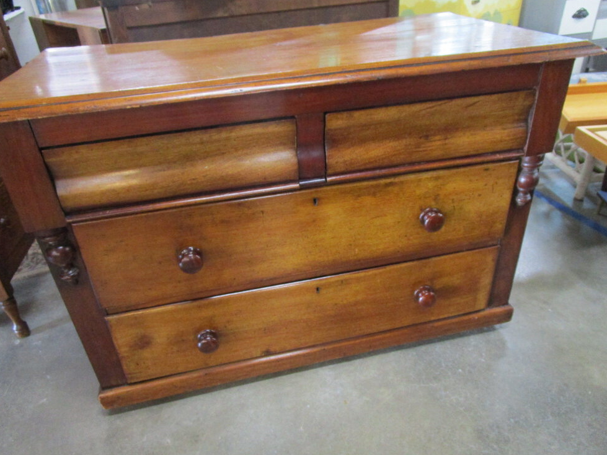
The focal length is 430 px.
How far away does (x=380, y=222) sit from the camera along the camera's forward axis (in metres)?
1.01

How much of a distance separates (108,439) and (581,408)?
45.6 inches

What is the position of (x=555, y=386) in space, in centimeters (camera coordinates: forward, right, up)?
(113, 65, -41)

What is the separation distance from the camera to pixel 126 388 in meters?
1.08

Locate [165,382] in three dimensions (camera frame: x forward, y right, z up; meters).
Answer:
(1.09, -0.35, -0.39)

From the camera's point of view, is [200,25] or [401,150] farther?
[200,25]

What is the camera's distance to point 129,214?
87cm

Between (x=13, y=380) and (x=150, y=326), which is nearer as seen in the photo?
(x=150, y=326)

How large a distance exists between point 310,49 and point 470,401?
3.11 ft

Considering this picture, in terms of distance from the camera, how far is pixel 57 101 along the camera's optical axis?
0.74 meters

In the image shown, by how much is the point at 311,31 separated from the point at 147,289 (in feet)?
2.65

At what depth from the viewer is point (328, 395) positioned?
1.14 meters

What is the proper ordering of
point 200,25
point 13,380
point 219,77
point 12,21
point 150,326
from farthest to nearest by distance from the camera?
1. point 12,21
2. point 200,25
3. point 13,380
4. point 150,326
5. point 219,77

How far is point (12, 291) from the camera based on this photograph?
132 centimetres

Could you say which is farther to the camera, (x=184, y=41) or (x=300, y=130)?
(x=184, y=41)

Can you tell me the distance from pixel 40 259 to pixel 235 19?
3.96 feet

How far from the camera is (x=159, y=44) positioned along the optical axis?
3.78ft

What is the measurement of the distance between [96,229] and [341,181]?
512mm

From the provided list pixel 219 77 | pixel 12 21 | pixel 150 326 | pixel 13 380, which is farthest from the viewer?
pixel 12 21

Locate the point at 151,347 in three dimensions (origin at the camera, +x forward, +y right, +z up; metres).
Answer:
(1.04, -0.37, -0.29)

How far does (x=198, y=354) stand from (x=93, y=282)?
1.05 feet

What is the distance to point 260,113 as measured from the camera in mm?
821

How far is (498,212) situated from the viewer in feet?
3.54
